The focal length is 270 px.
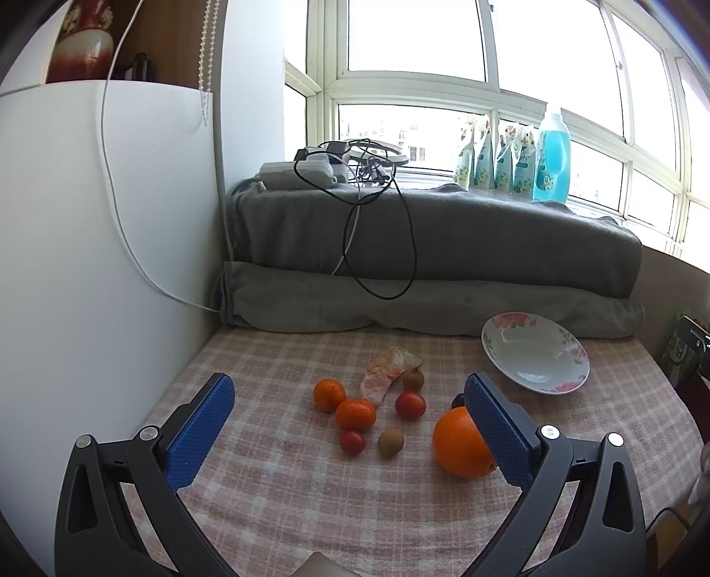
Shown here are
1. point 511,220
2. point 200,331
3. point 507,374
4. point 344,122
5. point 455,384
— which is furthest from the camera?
point 344,122

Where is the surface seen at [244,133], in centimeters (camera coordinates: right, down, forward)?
(-20.1, -31.0, 42.8)

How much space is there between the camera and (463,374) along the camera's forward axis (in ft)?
1.067

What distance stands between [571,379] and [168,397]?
0.526 meters

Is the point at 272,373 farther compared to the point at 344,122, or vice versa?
the point at 344,122

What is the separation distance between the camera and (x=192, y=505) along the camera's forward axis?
162mm

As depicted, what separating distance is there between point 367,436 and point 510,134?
834 millimetres

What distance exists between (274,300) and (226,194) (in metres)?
0.203

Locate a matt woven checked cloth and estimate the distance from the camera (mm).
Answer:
[275,479], 203 mm

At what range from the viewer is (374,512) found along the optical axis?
17.6 centimetres

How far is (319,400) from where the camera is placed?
27.5 cm

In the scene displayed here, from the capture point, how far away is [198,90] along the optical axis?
0.908 feet

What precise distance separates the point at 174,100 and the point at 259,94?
10.59 inches

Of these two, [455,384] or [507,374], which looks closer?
[507,374]

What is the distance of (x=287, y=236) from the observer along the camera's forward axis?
421 mm

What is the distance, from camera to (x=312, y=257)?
1.426 feet

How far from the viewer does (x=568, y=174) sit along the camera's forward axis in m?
0.515

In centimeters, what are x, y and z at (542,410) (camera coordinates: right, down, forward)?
(23.7, 14.2, 25.4)
